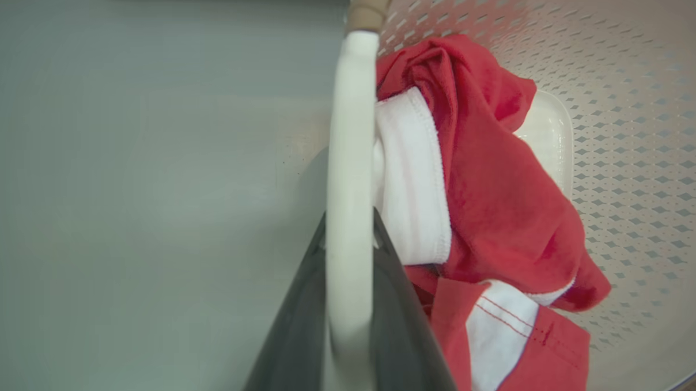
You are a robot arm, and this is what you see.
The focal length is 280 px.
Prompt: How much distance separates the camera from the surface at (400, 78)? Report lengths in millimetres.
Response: roughly 143 millimetres

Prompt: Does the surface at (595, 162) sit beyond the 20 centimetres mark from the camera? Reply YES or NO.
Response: YES

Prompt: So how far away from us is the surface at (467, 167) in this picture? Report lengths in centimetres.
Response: roughly 13.4 centimetres

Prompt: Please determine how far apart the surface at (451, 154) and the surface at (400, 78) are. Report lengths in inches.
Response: roughly 1.8 inches

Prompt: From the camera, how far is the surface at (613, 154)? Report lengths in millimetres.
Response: roughly 236 millimetres

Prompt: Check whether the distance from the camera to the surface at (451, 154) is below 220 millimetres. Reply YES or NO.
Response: YES

